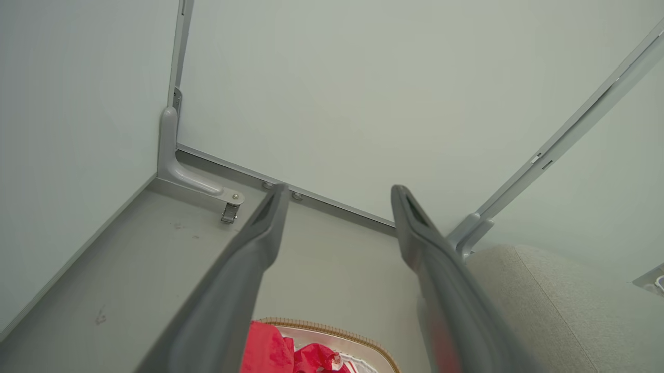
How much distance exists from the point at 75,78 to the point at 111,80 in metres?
0.061

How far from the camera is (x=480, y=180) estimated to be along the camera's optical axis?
77.2cm

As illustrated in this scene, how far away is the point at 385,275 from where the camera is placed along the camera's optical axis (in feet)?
2.537

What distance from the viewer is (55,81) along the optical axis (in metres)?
0.247

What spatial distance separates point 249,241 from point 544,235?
3.864 ft

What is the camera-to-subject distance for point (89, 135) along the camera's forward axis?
0.328m

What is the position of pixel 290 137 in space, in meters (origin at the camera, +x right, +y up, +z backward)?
(-0.116, 0.112, -0.682)

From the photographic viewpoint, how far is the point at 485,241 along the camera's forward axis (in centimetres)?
92.3

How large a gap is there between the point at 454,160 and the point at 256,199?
60.3 centimetres

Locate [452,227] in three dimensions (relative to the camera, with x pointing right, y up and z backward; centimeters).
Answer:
(42.0, -17.3, -88.5)

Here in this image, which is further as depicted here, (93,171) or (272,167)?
(272,167)

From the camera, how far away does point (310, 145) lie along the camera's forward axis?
2.288 ft

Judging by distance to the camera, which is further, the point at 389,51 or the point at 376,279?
the point at 376,279

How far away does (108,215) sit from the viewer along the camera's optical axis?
44.5 centimetres

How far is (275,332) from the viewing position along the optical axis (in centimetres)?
36.4

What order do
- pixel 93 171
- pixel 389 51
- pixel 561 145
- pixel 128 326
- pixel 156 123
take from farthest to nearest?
1. pixel 561 145
2. pixel 389 51
3. pixel 156 123
4. pixel 128 326
5. pixel 93 171

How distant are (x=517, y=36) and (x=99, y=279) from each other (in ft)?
3.259
